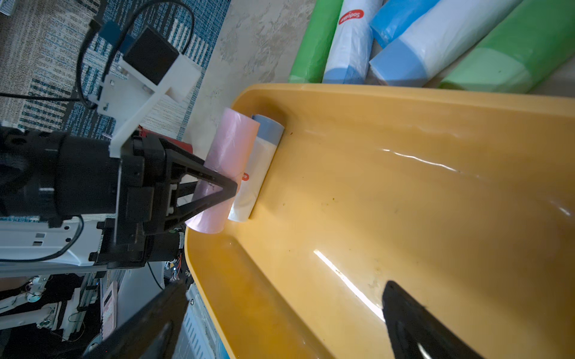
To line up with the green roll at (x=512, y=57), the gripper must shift right.
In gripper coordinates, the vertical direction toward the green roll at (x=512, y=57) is up.
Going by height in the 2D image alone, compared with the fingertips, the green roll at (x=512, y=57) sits higher.
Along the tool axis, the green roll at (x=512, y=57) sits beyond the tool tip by 8.5 cm.
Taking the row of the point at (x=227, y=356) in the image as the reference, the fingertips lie above it.
